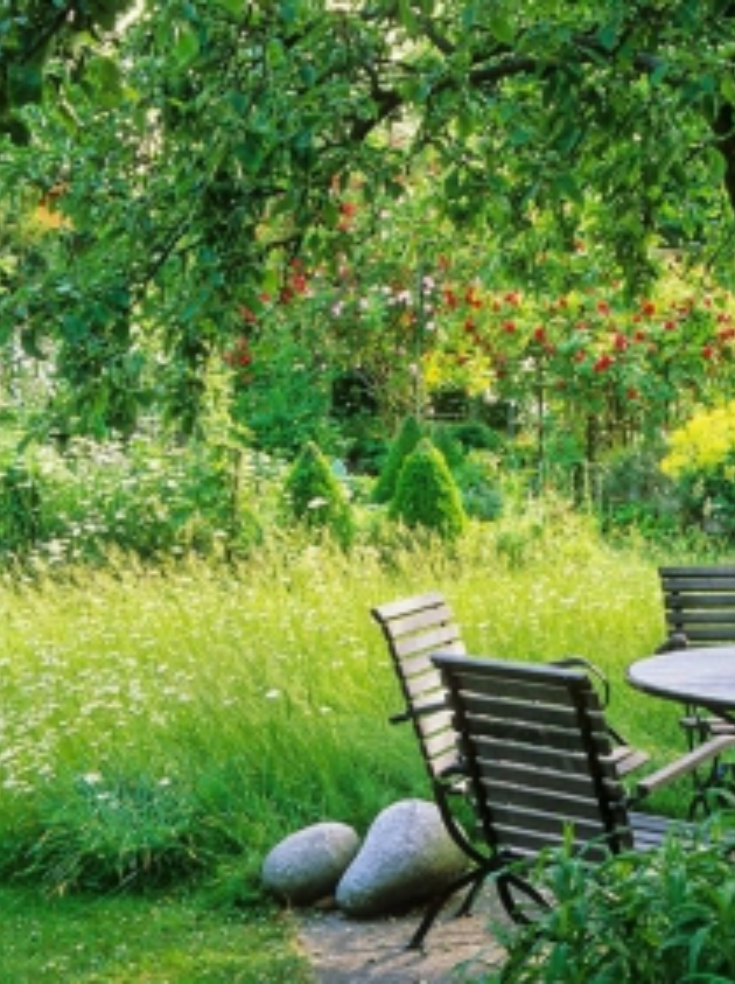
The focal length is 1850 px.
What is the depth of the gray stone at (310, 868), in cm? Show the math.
Edges: (261, 863), (350, 863)
Actual span ≈ 27.9 cm
Apparent span = 350 − 261 = 89 px
Distance = focal length × actual span ÷ apparent span = 1850 × 27.9 ÷ 89 = 579.9 cm
